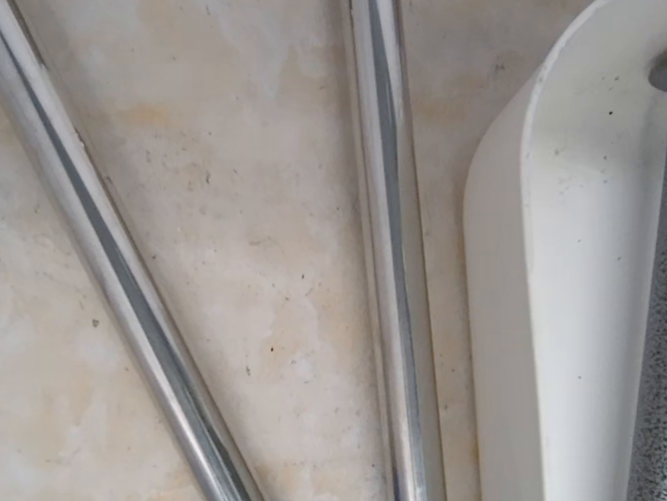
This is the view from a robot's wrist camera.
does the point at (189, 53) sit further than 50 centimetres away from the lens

No.

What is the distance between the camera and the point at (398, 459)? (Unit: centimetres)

Roughly 23.9 centimetres.

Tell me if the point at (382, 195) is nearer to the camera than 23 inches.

Yes.

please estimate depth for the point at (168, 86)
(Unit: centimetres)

Roughly 25.5 centimetres.

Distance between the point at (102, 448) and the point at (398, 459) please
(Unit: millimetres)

Roughly 110 millimetres.

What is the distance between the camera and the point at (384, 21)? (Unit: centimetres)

Roughly 24.0 centimetres.

